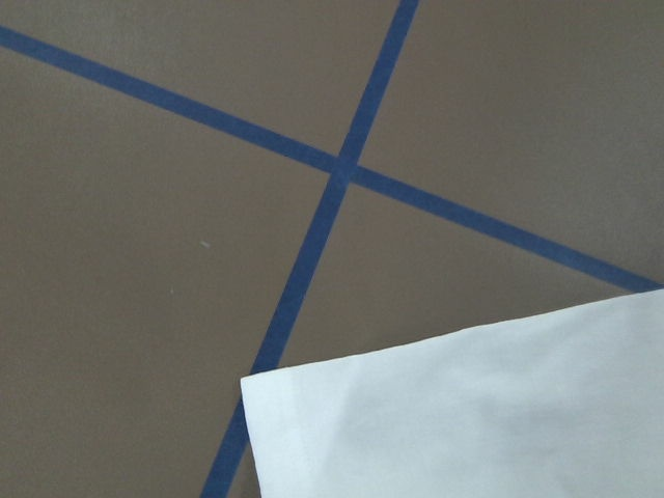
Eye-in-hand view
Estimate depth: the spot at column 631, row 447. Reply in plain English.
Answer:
In camera coordinates, the spot at column 631, row 447 has a depth of 0.217m.
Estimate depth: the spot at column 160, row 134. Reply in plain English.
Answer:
In camera coordinates, the spot at column 160, row 134 has a depth of 0.228m.
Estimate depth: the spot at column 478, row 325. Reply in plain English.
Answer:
In camera coordinates, the spot at column 478, row 325 has a depth of 0.225m.
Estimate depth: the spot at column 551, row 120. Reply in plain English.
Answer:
In camera coordinates, the spot at column 551, row 120 has a depth of 0.258m.
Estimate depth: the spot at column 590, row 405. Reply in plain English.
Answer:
In camera coordinates, the spot at column 590, row 405 has a depth of 0.220m.
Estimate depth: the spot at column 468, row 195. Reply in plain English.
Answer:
In camera coordinates, the spot at column 468, row 195 has a depth of 0.241m.
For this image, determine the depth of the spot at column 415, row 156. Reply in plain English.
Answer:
The spot at column 415, row 156 appears at a camera distance of 0.242m.
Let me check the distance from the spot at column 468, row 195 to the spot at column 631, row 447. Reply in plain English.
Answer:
In the real scene, the spot at column 468, row 195 and the spot at column 631, row 447 are separated by 0.137m, point to point.
